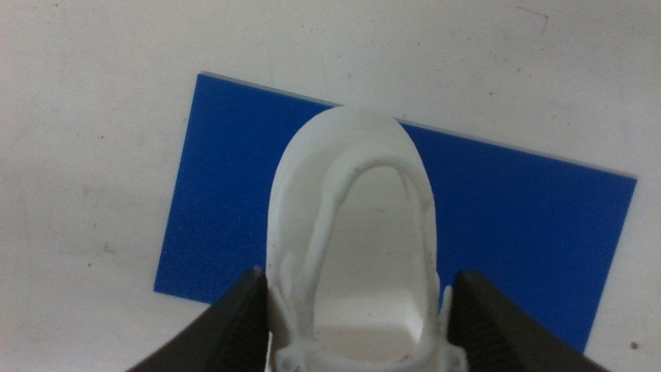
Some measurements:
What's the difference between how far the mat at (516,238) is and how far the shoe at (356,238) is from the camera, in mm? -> 51
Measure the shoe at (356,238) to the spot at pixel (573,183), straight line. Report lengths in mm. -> 110
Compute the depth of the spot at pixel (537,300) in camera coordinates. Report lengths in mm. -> 204
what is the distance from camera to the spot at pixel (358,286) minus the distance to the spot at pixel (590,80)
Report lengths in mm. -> -56
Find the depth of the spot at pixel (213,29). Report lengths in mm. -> 196
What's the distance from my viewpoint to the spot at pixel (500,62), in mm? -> 199
